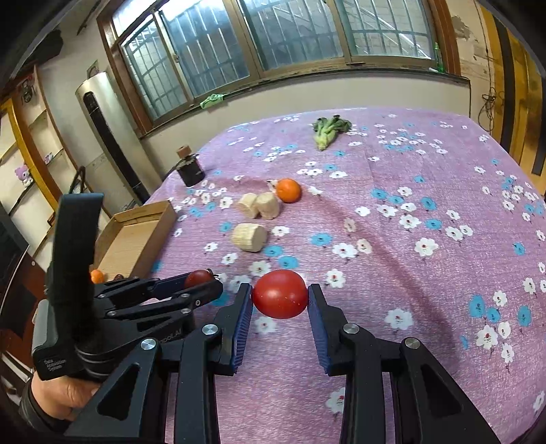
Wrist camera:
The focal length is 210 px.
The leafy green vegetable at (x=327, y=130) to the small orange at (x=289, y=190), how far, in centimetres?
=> About 22.5 centimetres
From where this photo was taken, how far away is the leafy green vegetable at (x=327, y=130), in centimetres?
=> About 40.4 centimetres
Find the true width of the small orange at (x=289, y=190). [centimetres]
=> About 3.4 centimetres
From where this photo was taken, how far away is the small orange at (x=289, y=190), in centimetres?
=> About 28.1 centimetres
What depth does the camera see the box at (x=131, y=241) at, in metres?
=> About 0.353 metres
